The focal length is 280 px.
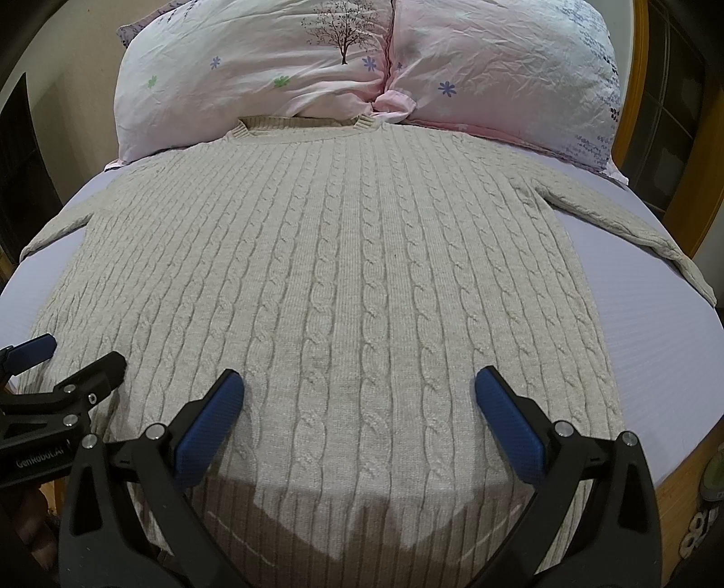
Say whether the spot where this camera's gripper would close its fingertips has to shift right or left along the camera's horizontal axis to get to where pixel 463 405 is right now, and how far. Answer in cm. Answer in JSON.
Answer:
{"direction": "right", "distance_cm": 4.6}

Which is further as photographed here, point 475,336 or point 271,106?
point 271,106

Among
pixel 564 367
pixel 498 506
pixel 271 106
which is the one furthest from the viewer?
pixel 271 106

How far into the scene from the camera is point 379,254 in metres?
0.17

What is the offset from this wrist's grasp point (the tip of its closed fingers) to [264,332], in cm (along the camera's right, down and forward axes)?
(-5.1, -1.8, 1.0)

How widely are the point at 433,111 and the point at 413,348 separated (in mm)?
338

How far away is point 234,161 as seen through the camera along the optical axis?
10.40 inches

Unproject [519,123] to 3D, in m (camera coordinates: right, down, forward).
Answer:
(0.227, -0.247, 0.291)

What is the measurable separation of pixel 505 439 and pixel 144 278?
9.48 inches

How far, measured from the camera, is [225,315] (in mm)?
146

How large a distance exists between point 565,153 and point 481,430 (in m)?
0.43

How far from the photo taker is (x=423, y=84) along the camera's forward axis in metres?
0.28

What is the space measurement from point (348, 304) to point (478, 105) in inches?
13.32

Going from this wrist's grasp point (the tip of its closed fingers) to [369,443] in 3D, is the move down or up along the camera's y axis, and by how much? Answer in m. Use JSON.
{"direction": "down", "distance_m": 0.025}

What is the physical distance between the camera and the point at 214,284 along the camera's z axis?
0.523 ft

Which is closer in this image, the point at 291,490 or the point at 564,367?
the point at 291,490

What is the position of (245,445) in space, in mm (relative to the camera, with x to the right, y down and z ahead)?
(-51, 66, 103)

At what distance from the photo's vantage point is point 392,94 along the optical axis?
0.30 m

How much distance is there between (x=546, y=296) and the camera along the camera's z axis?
5.93 inches

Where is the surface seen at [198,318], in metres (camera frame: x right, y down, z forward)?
(-0.095, 0.013, 0.144)

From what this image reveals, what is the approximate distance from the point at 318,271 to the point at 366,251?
0.03 meters

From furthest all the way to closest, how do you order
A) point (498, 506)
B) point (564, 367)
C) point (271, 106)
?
point (271, 106) → point (564, 367) → point (498, 506)

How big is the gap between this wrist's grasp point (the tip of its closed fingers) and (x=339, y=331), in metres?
0.03

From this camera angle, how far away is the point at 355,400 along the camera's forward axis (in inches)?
4.66

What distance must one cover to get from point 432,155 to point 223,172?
0.731 feet

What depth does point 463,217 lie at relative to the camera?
0.649ft

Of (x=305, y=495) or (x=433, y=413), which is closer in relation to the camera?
(x=305, y=495)
